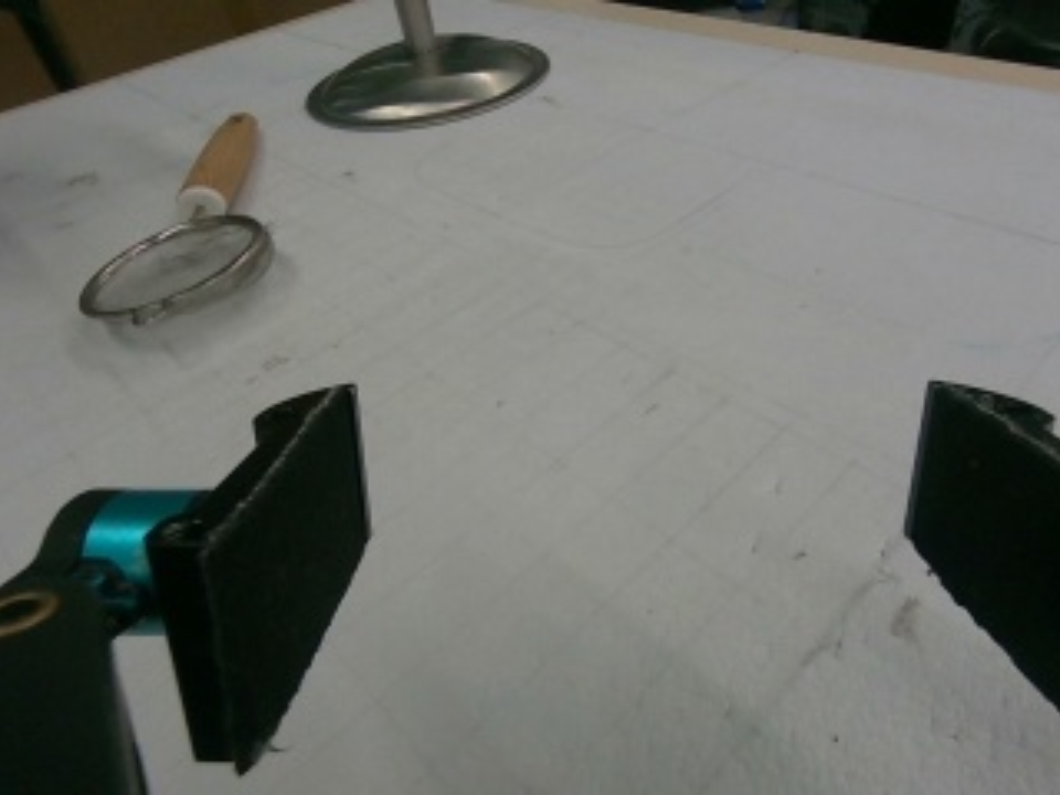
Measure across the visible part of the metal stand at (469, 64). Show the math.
Actual size ≈ 12.9 cm
Edges: (349, 64), (548, 64)
Size in pixels = 548 - 349 = 199 px
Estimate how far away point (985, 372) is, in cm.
19.6
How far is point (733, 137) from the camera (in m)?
0.330
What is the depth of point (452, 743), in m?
0.138
